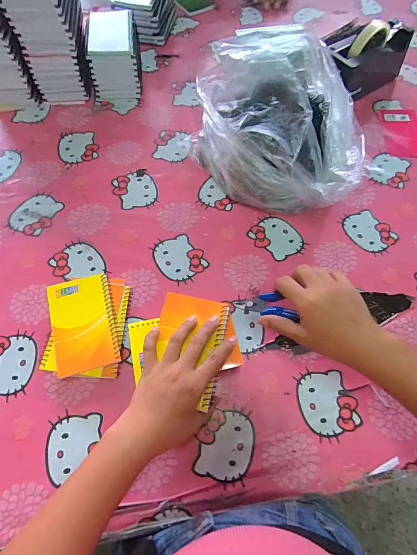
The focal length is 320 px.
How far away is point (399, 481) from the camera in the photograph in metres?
1.14

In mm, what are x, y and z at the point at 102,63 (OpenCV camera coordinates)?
(-199, -404, 603)

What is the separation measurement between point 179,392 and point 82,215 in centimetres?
35.7

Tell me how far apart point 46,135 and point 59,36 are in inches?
6.61

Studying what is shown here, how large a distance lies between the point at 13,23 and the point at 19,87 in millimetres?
108

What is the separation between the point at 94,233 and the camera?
0.53 meters

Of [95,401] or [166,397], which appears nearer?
[166,397]

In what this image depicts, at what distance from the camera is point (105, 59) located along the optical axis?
0.60 m

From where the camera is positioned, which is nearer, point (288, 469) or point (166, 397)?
point (166, 397)

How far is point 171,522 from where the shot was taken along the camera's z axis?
0.36 metres

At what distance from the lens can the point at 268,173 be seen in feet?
1.60

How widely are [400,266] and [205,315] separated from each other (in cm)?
33.4

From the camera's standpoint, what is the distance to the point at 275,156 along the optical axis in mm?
475

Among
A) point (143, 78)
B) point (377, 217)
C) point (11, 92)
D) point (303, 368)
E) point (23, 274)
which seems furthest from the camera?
point (143, 78)

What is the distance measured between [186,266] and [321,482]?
333mm

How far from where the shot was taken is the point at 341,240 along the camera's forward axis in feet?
1.74

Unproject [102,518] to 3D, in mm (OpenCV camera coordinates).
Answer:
(-94, 214, 284)

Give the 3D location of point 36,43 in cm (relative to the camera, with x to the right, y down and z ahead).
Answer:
(-29.7, -40.5, 55.3)

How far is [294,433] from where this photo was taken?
403mm

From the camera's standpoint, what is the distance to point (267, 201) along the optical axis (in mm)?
527

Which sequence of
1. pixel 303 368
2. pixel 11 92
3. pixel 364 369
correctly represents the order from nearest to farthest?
pixel 364 369
pixel 303 368
pixel 11 92

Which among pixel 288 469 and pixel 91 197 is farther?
pixel 91 197

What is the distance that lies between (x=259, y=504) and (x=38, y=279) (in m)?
0.43
